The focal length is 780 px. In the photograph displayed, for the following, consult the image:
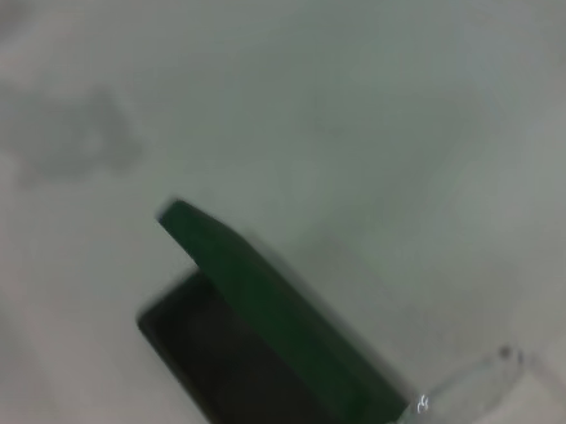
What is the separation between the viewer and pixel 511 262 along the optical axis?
0.42 meters

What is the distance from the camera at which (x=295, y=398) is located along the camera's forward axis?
1.301ft

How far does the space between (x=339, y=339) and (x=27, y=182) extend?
28.6 centimetres

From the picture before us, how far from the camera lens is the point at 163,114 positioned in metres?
0.56

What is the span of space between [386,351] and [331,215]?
3.71 inches

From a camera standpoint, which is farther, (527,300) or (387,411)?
(527,300)

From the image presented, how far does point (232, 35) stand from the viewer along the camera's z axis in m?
0.58

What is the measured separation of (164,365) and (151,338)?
18 millimetres

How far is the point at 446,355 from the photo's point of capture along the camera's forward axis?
0.40 metres

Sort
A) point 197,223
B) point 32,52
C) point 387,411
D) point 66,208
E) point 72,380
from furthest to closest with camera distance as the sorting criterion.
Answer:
point 32,52 > point 66,208 > point 72,380 > point 197,223 > point 387,411

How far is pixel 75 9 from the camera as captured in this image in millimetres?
661

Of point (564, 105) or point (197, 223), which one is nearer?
point (197, 223)

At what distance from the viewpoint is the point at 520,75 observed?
1.579 ft

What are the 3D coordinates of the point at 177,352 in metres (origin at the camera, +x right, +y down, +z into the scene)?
(-0.057, 0.076, 0.430)

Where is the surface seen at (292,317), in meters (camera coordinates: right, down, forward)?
(0.004, 0.047, 0.348)

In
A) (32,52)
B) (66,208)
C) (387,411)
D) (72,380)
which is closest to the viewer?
(387,411)

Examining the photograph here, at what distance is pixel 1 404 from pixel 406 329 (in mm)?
236

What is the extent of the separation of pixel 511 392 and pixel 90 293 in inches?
10.02

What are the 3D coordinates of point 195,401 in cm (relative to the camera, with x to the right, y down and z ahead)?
(-4.5, 9.8, 40.7)

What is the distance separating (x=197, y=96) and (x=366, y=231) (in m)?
0.18

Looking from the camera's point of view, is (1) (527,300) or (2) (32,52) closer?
(1) (527,300)

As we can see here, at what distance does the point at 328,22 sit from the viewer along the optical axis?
0.56m

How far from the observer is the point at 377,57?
0.52 meters
